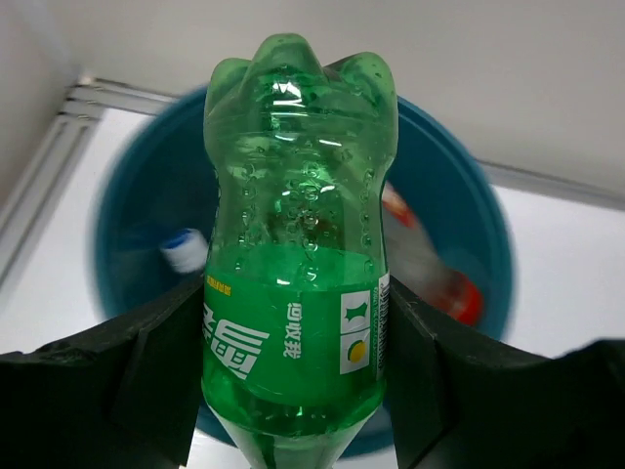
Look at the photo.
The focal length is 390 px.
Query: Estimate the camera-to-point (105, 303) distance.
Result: 191 mm
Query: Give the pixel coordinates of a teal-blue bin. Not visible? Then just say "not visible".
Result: (483, 234)
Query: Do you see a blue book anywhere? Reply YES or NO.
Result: NO
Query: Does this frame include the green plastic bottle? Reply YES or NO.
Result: YES
